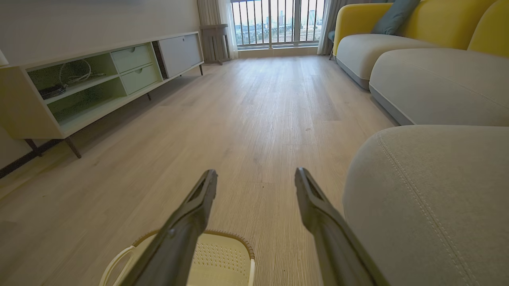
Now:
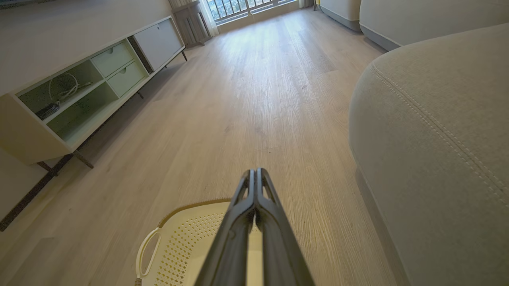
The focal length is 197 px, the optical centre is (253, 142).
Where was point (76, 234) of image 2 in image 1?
[43, 225]
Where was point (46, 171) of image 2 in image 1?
[30, 149]
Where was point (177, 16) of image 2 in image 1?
[203, 33]
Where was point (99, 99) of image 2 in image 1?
[107, 92]
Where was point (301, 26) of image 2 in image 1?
[315, 71]
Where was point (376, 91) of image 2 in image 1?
[379, 163]
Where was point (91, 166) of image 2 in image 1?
[79, 155]
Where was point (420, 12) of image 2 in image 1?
[428, 90]
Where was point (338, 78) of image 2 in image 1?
[341, 129]
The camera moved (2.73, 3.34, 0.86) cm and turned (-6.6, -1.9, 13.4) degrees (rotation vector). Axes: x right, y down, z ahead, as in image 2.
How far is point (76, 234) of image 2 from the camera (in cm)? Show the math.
In image 1: (43, 225)
Lens distortion: too large to triangulate
Depth by eye ≈ 78.5 cm
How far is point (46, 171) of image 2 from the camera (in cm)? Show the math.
In image 1: (30, 149)
Lens distortion: too large to triangulate
Depth by eye ≈ 120.4 cm
